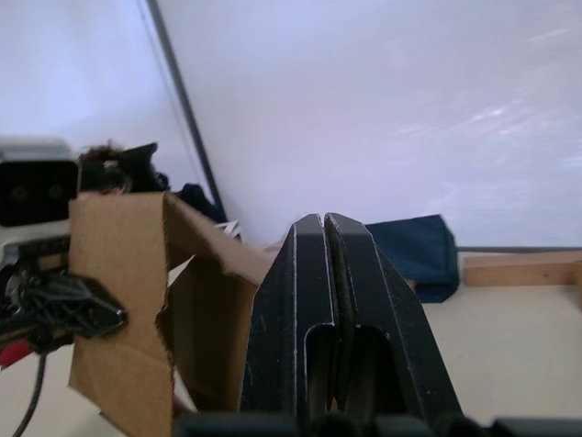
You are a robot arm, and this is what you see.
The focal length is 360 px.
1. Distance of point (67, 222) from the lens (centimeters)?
21.2 cm
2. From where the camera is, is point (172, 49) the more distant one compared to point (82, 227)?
Yes
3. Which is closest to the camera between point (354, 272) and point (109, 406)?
Point (354, 272)
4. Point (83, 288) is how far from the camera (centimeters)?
16.6 cm
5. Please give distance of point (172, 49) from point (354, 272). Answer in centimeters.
103.5 cm
